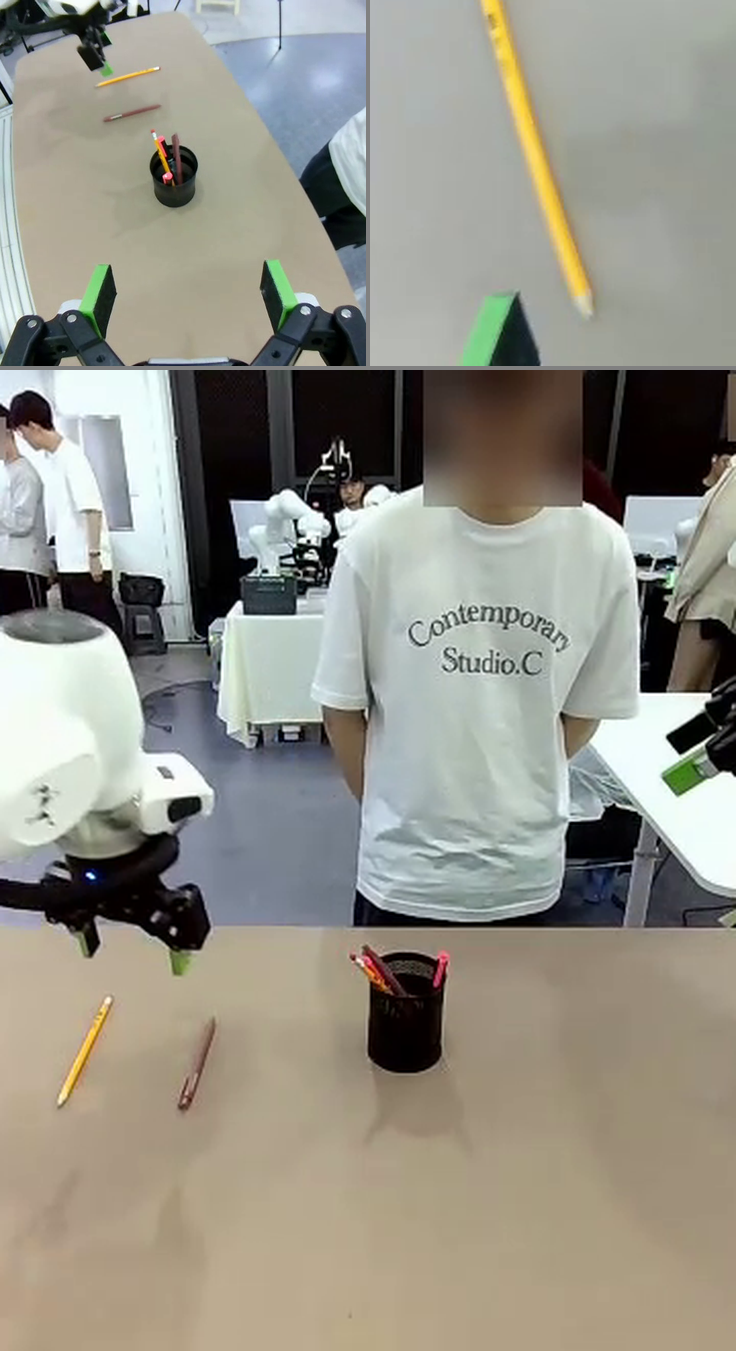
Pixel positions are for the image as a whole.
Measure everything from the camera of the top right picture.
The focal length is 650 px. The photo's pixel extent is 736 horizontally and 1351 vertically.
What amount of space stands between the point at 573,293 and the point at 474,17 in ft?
0.454

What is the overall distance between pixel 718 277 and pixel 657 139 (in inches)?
2.76

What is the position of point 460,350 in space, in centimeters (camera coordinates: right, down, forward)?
(-5.3, 9.2, 35.1)

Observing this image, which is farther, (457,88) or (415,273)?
(415,273)

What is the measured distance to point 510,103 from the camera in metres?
0.303

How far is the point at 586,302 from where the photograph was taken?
0.312 m

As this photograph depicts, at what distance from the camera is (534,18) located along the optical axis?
290mm

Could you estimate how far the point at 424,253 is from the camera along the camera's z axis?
34.1 cm

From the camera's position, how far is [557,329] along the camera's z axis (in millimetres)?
326

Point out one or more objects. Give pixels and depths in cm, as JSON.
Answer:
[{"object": "yellow pencil", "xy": [526, 128], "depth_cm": 29.8}]

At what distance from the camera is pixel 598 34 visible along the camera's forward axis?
0.282 meters

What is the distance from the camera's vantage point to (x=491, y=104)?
0.307 m

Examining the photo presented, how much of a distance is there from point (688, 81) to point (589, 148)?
0.179 feet

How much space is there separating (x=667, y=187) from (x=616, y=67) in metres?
0.058

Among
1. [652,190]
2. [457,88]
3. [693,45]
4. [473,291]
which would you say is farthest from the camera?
[473,291]

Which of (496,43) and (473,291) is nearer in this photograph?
(496,43)

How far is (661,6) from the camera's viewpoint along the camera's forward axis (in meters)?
0.269

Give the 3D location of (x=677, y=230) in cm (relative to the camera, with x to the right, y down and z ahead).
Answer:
(5.6, 2.2, 29.2)
